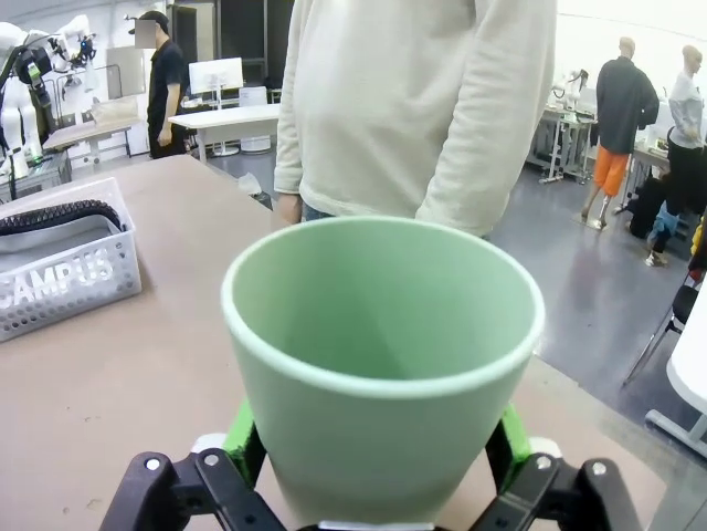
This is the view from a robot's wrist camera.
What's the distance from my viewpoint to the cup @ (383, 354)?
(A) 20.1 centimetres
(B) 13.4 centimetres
B
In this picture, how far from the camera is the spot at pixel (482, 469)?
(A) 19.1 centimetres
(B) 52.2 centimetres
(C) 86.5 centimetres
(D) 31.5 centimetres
A
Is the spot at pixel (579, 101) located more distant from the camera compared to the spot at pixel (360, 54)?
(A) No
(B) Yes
B
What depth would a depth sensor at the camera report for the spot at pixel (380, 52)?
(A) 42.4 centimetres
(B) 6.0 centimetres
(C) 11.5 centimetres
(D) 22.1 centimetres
A
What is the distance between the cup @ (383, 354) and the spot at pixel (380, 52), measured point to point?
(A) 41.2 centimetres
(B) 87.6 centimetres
A
